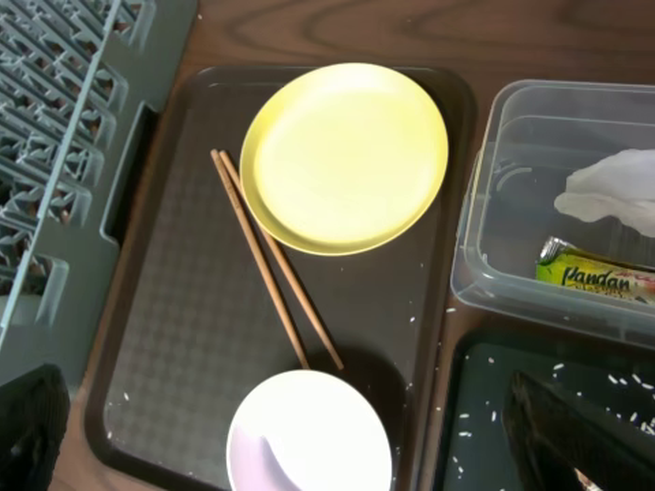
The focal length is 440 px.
Prompt: Which side of the photo is the brown tray at pixel 197,345 on, left or right?
Response: left

Prompt: Compared with panning left, does panning the camera right carry more or less chance of the brown tray at pixel 197,345 blocking the middle of the view?
Response: less

